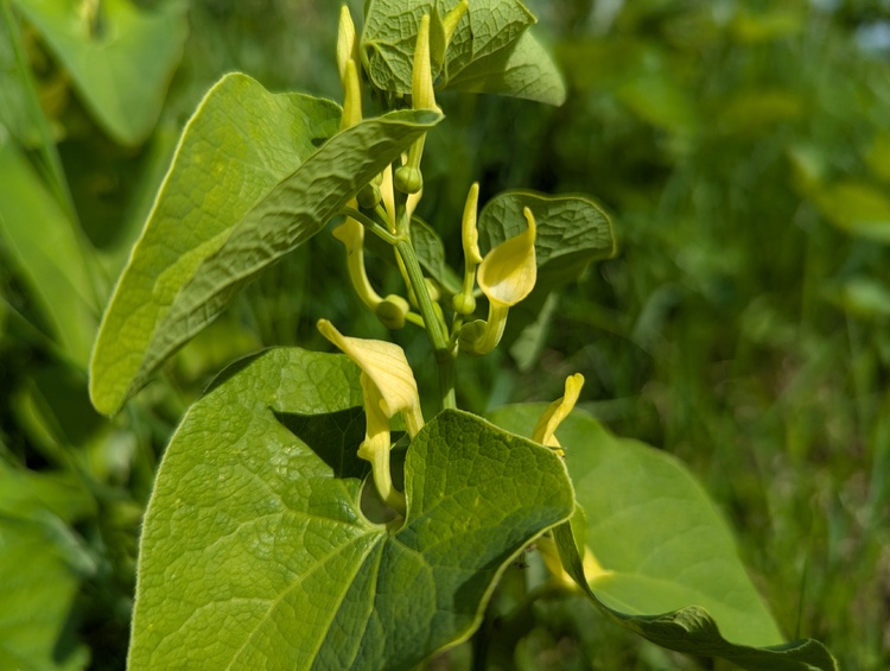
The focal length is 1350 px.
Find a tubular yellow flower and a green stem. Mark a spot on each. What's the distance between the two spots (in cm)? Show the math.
Tubular yellow flower: pixel (502, 287), depth ≈ 20.9 cm
Green stem: pixel (430, 322), depth ≈ 21.5 cm
Offset across the image ≈ 1.2 cm
Depth offset = 21.5 − 20.9 = 0.6 cm
Straight-line distance = √(offset across the image² + depth offset²) = √(1.2² + 0.6²) = 1.3 cm
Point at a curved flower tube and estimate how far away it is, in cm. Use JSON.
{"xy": [380, 403], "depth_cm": 20.2}
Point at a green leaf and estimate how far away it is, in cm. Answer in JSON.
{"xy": [311, 531], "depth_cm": 20.7}
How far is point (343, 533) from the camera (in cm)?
20.8
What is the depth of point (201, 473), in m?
0.205
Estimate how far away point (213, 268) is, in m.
0.175
